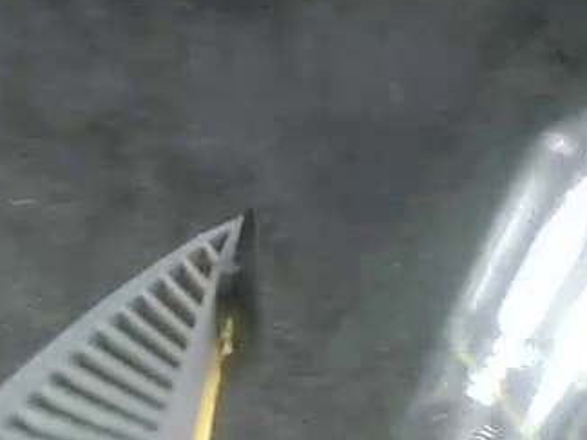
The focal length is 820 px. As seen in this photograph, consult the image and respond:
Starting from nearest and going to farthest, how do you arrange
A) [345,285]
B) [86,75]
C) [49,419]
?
[49,419]
[86,75]
[345,285]

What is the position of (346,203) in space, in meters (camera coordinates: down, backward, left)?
(-0.004, -0.182, -0.012)

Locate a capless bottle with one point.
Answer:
[558,283]

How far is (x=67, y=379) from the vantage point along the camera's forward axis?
9.8cm

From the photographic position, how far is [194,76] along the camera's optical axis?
16.1 cm

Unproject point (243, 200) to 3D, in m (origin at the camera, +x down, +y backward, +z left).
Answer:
(-0.004, -0.178, 0.011)

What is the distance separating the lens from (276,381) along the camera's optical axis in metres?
0.209

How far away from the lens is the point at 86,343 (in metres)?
0.103

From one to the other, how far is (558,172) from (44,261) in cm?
11.3

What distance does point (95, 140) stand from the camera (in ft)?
0.546

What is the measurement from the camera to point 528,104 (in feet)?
0.568

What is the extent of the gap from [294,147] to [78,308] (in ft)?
0.199

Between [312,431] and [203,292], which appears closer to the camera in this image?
[203,292]

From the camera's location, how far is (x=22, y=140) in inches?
6.47

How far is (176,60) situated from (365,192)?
0.167ft

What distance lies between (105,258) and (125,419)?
3.60 inches

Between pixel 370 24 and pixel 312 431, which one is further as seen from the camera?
pixel 312 431

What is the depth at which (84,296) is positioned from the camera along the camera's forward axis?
0.187 meters
